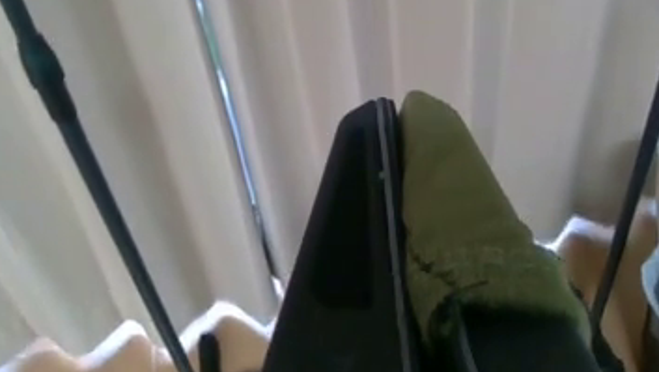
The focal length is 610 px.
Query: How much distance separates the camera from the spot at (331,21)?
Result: 86.0 cm
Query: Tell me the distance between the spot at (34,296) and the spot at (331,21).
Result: 77.0 cm
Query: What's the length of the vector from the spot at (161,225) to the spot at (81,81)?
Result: 34.2 cm
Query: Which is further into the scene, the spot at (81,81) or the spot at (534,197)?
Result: the spot at (534,197)
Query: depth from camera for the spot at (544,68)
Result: 102.0 cm
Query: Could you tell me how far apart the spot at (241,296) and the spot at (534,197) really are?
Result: 63.2 cm
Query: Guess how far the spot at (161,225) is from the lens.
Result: 111.3 cm
